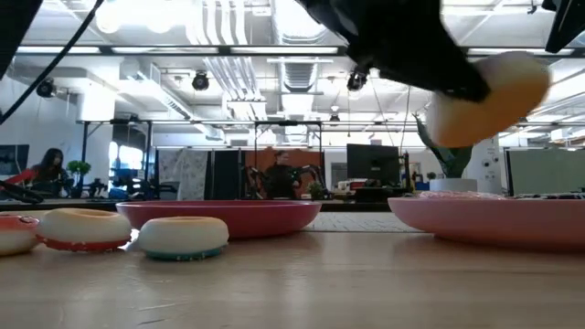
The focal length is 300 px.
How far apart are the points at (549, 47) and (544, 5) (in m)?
0.10
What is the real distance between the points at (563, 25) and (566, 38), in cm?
4.8
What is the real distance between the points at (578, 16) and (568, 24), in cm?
0.8
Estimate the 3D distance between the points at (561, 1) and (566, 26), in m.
0.07
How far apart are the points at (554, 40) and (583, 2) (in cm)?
5.3
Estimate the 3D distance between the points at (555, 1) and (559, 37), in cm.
5.2
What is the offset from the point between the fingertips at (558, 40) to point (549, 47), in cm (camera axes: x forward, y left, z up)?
1.9, -0.7, 0.0
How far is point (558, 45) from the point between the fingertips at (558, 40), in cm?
2.1
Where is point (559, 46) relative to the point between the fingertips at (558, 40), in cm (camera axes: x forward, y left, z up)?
1.5, -1.5, 0.1
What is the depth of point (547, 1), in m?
0.36
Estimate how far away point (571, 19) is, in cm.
26.8
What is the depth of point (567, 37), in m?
0.30
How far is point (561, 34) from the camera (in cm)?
30.8
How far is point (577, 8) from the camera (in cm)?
26.5
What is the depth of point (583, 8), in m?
0.26
